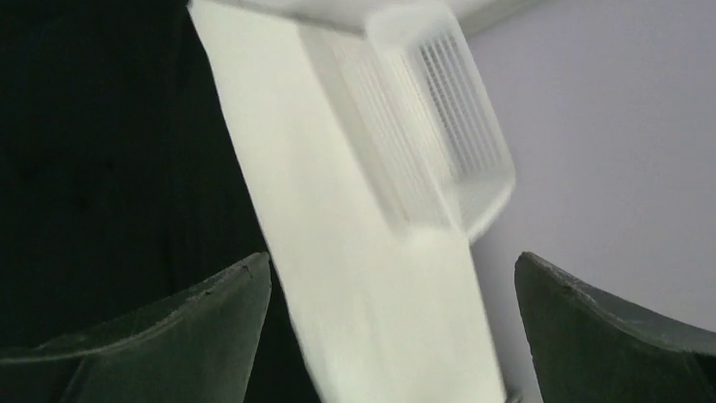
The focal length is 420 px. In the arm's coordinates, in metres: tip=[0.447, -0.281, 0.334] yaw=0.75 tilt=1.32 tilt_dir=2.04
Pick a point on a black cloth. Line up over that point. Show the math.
Black cloth: at (119, 218)
Spot straight below the gripper: (116, 313)
Gap right in the image ≈ -0.014 m
Gap up in the image ≈ 0.084 m
Image right, in the arm's axes = (cos(yaw), sin(yaw)) = (cos(0.75), sin(0.75)) = (0.732, 0.682)
Image up, in the arm's axes = (-sin(yaw), cos(yaw)) = (-0.682, 0.732)
Move = gap right · image right + gap up · image up = -0.014 · (0.732, 0.682) + 0.084 · (-0.682, 0.732) = (-0.068, 0.052) m
Goal = tip + move = (0.447, -0.281) + (-0.068, 0.052) = (0.379, -0.229) m
Length of the move = √((-0.068)² + 0.052²) = 0.086 m
Lined up before moving (within 0.02 m)? 0.086 ≥ 0.02, so no
